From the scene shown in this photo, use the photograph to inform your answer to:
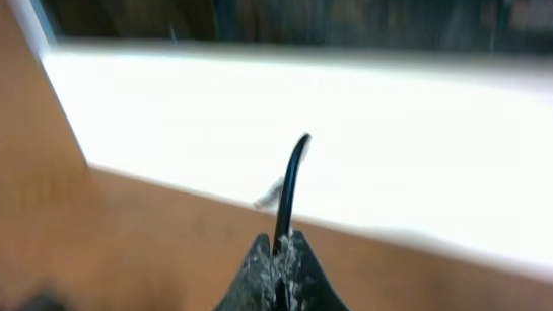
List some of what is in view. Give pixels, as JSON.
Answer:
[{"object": "black cable", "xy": [290, 178]}]

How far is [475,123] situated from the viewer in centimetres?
53.3

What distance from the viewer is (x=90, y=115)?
95.3cm

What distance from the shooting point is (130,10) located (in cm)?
106.4

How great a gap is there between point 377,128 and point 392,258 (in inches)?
11.45

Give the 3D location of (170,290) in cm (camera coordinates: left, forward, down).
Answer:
(22.0, 68.9, 28.1)

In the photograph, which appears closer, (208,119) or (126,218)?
(208,119)

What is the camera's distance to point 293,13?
955 millimetres

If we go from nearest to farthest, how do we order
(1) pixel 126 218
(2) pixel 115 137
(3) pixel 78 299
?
(3) pixel 78 299 < (1) pixel 126 218 < (2) pixel 115 137

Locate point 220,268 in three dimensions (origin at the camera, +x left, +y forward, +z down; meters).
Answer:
(0.121, 0.722, 0.247)

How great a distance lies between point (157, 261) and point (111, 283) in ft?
0.336

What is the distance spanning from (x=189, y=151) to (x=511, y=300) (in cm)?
74.6

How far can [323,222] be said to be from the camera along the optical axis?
782 millimetres

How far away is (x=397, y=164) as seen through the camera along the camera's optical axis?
24.61 inches

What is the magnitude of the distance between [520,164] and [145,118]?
0.816m

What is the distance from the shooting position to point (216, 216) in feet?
2.838

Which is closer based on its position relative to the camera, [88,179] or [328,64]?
[328,64]

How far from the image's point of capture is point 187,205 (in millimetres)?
917
